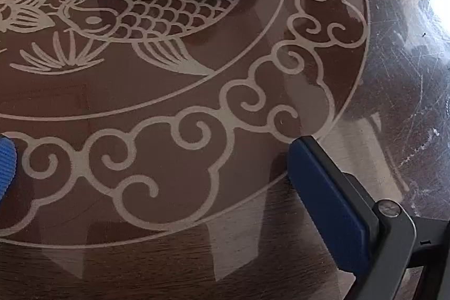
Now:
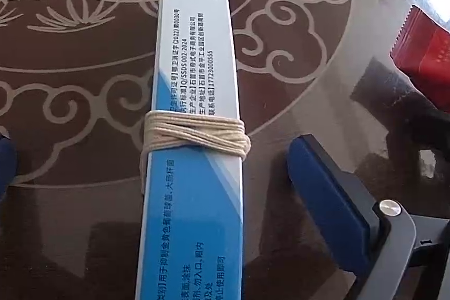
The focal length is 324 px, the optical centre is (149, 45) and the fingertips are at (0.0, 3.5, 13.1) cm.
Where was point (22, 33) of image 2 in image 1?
[5, 71]
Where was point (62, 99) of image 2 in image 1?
[42, 151]
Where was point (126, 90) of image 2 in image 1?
[110, 147]
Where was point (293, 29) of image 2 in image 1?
[300, 79]
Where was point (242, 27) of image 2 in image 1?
[243, 76]
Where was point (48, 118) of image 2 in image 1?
[26, 172]
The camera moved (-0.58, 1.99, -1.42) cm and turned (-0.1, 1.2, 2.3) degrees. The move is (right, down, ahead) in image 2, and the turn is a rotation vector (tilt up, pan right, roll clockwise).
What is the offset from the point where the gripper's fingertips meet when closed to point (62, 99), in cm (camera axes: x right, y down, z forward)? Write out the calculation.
In image 1: (42, 151)
Lens distortion: too large to triangulate
Estimated depth ≈ 12.6 cm
Right of the camera ≈ -3.5 cm
Down from the camera ≈ 2.2 cm
Offset = (right, down, depth) − fingertips = (-3.5, 2.2, 12.6) − (0.0, 3.5, 13.1) = (-3.5, -1.3, -0.5) cm
Would closing now pinch that exact spot? maybe
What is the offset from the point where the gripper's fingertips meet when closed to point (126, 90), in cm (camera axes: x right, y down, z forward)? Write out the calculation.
In image 1: (110, 147)
Lens distortion: small
Without the rotation = (110, 147) rotated by (0.1, -1.2, -2.3) degrees = (107, 148)
Parallax in y = 148 − 90 = 58 px
Pixels from centre = 148 − 45 = 103 px
Depth = (focal length × move down − pixels from centre × move ahead) ÷ parallax = (324 × 1.99 − 103 × (-1.42)) ÷ 58 = (644.76 − (-146.26)) ÷ 58 = 791.02 ÷ 58 = 13.6 cm
Right of the camera = (x − centre x) × depth ÷ focal length = (126 − 149) × 13.6 ÷ 324 = -1.0 cm
Down from the camera = (y − centre y) × depth ÷ focal length = (90 − 45) × 13.6 ÷ 324 = 1.9 cm
Offset = (right, down, depth) − fingertips = (-1.0, 1.9, 13.6) − (0.0, 3.5, 13.1) = (-1.0, -1.6, 0.5) cm
Would closing now pinch that exact spot? maybe
